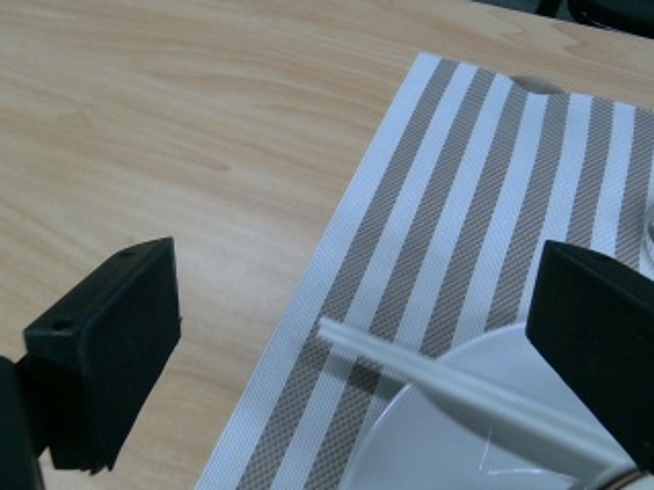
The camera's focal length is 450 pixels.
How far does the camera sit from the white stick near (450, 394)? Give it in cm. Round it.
Looks like 16 cm.

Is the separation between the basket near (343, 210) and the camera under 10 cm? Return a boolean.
I don't see the basket anywhere in the frame.

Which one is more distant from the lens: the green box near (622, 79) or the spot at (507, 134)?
I can't see the green box here.

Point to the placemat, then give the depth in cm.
(493, 171), 23 cm

